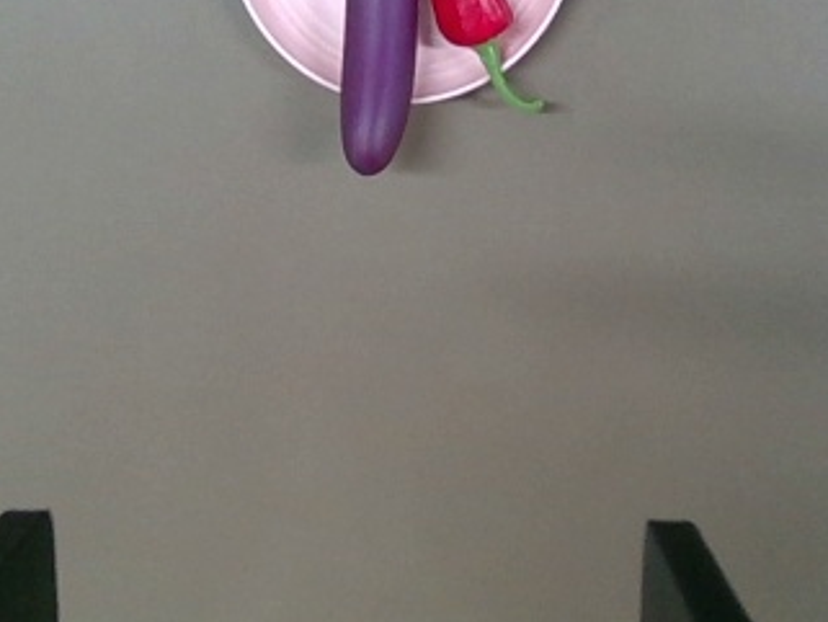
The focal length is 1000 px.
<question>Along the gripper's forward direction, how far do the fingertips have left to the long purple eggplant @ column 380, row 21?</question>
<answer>Moving straight along its axis, the tool tip reaches the level of the long purple eggplant @ column 380, row 21 after 38.3 centimetres.</answer>
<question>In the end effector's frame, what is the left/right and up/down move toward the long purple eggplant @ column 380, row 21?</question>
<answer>To center the long purple eggplant @ column 380, row 21 on the tool axis, the gripper moves 0.8 centimetres to the left and 12.4 centimetres up.</answer>
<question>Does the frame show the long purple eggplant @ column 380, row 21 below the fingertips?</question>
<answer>No.</answer>
